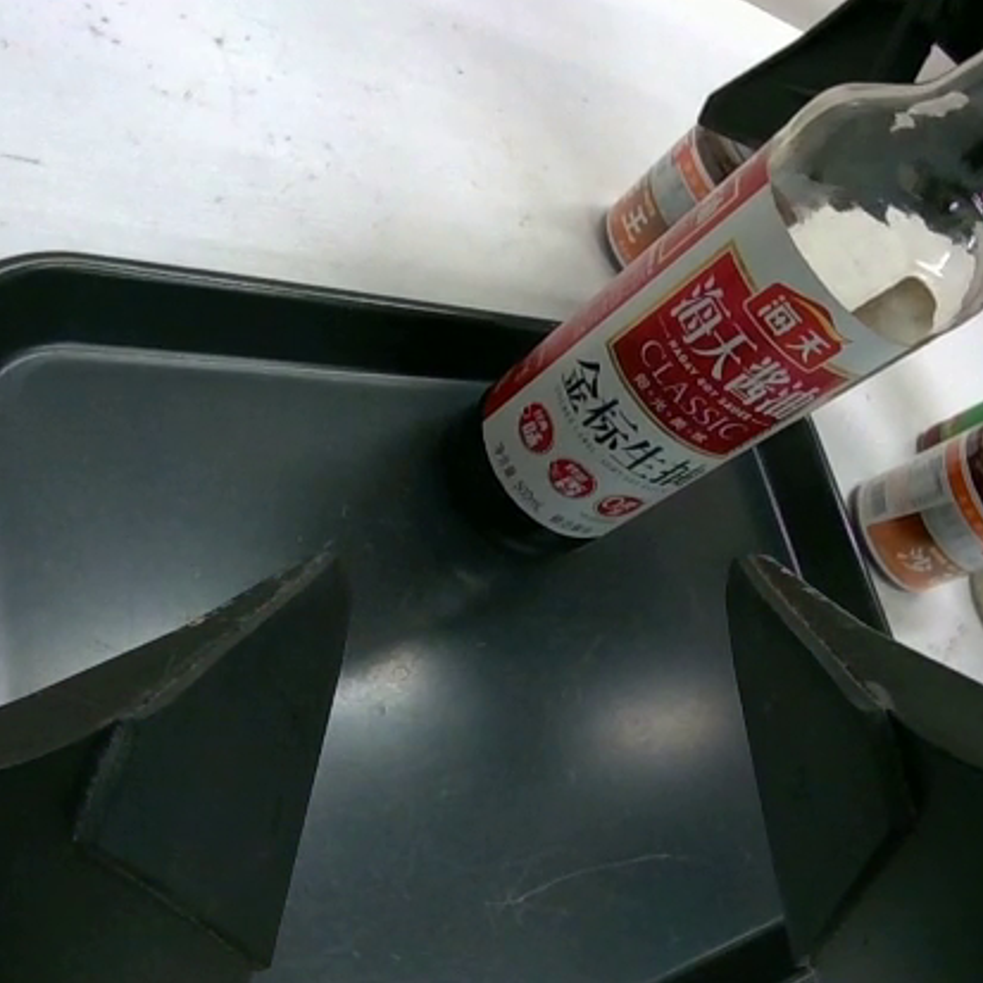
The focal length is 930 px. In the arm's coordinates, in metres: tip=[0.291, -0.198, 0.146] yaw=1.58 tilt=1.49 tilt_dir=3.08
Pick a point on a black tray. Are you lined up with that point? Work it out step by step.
Black tray: pixel (536, 846)
Spot straight below the gripper: (239, 766)
Offset right in the image: about 0.093 m
Offset up in the image: about -0.009 m
Image right, in the arm's axes = (cos(yaw), sin(yaw)) = (cos(1.58), sin(1.58)) = (-0.009, 1.000)
Image up, in the arm's axes = (-sin(yaw), cos(yaw)) = (-1.000, -0.009)
Move = offset right * image right + offset up * image up = 0.093 * (-0.009, 1.000) + (-0.009) * (-1.000, -0.009) = (0.008, 0.093) m
Goal = tip + move = (0.291, -0.198) + (0.008, 0.093) = (0.299, -0.105) m
Distance to move = sqrt(0.008^2 + 0.093^2) = 0.093 m
Lined up (within 0.02 m)? 0.093 >= 0.02, so no
